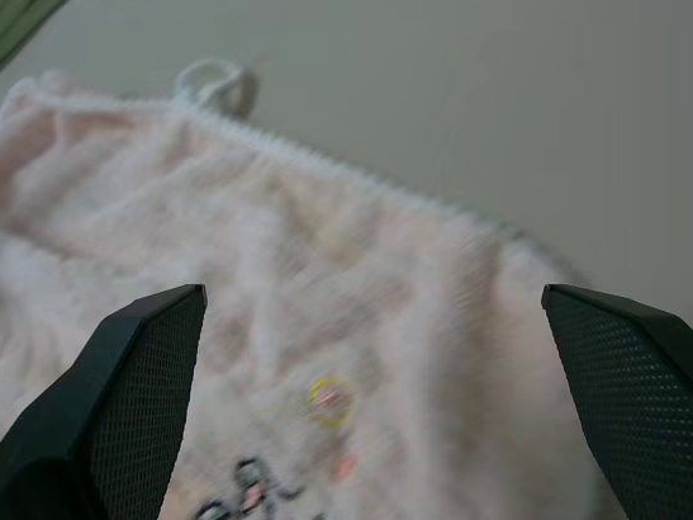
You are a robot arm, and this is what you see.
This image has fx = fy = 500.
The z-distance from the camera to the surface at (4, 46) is 45.1 cm.
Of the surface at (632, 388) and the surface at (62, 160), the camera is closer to the surface at (632, 388).
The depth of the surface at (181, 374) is 8.9 cm.
